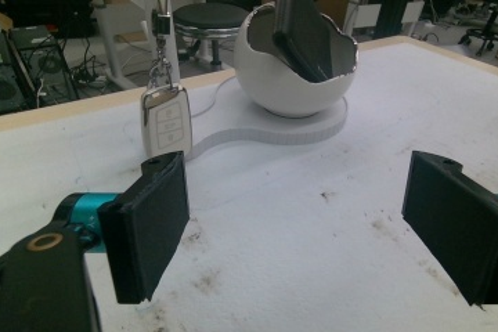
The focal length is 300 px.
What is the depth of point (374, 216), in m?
0.257
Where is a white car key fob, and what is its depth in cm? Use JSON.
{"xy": [166, 130], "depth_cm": 26.7}
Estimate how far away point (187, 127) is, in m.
0.279
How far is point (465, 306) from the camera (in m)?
0.201
